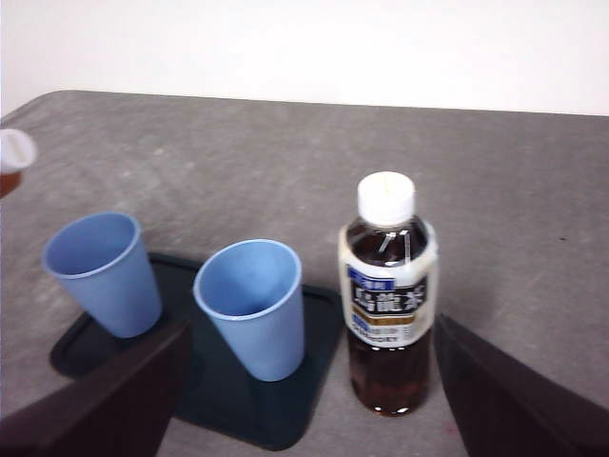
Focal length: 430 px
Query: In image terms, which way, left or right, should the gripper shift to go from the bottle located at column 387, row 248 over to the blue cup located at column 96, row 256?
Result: Left.
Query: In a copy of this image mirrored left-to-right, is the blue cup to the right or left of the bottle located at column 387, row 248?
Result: Right.
